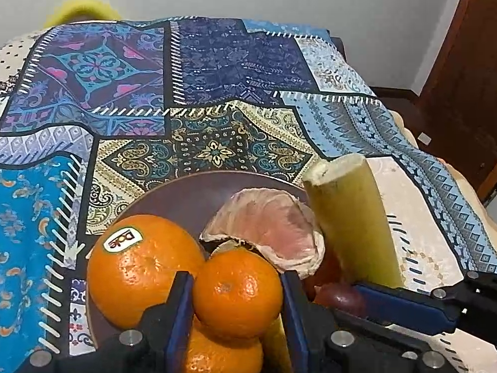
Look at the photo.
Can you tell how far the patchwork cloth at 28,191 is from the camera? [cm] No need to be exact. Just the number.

22

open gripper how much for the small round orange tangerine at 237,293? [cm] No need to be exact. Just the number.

3

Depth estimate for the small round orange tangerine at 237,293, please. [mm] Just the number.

100

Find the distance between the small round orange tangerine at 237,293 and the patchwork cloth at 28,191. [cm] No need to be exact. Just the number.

22

